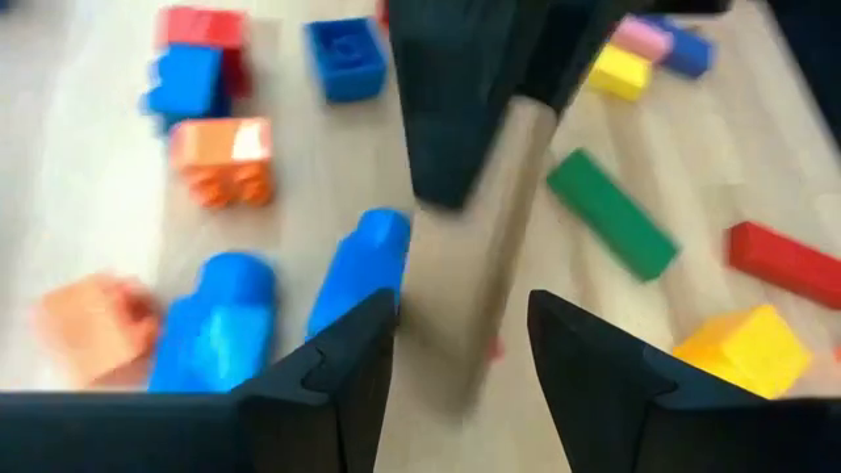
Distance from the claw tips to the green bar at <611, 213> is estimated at 0.139 meters.
